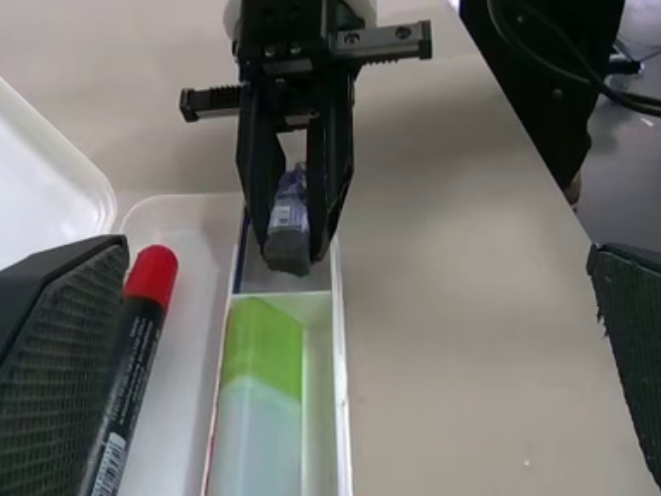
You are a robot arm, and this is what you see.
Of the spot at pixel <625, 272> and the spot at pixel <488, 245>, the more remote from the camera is the spot at pixel <488, 245>.
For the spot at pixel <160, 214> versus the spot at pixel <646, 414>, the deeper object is the spot at pixel <160, 214>.
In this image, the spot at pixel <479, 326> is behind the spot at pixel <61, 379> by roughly 0.174m.
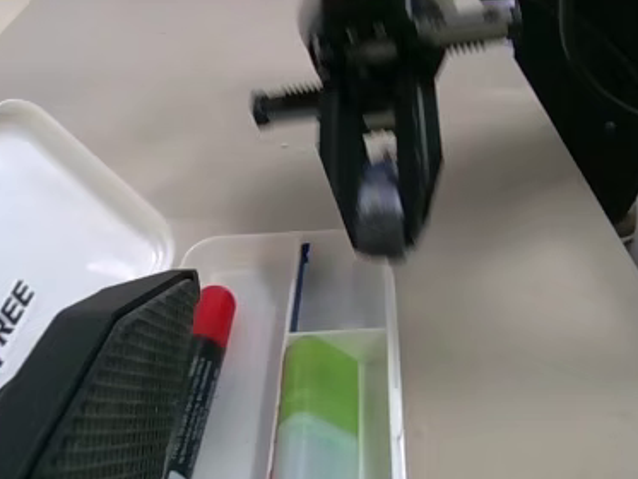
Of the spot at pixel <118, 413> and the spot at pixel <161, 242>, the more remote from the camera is the spot at pixel <161, 242>.
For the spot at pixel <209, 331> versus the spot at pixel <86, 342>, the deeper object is the spot at pixel <209, 331>.
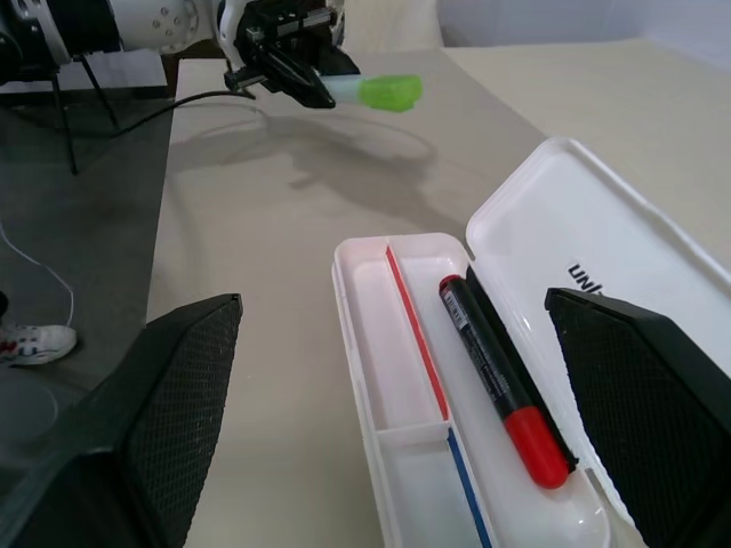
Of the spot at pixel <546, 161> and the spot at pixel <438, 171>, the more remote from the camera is the spot at pixel <438, 171>.
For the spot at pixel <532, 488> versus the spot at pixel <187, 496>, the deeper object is the spot at pixel <532, 488>.
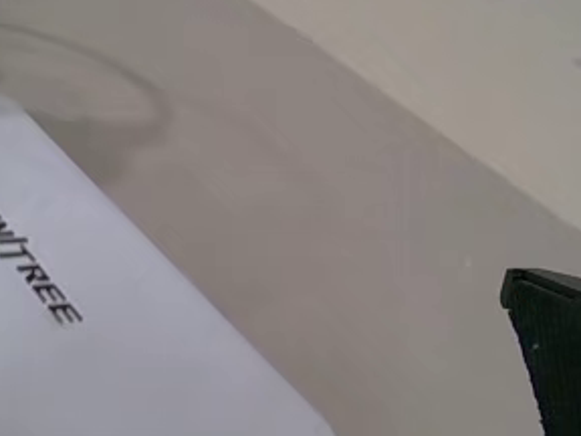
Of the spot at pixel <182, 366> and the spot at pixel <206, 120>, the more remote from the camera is the spot at pixel <206, 120>.
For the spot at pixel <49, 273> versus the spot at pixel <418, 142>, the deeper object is the spot at pixel <418, 142>.
